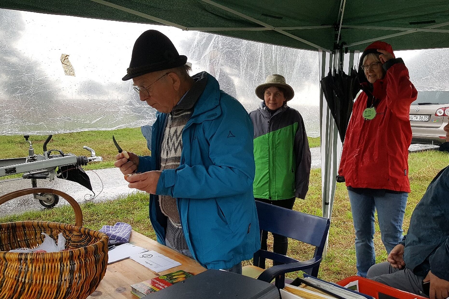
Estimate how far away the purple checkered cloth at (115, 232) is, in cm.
164.0
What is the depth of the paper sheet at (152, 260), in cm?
138.0
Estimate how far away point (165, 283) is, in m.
1.127
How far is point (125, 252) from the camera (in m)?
1.474
